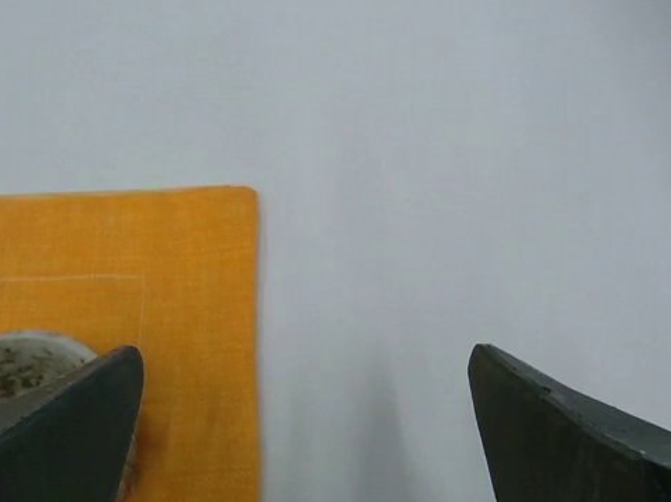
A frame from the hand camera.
Q: How far are you from the small grey round dish at (0, 366)? Measure from the fingertips. Use mm. Just the number.
A: 115
Q: fingertips—the cloth at (149, 271) distance? Use mm. Just the number.
A: 119
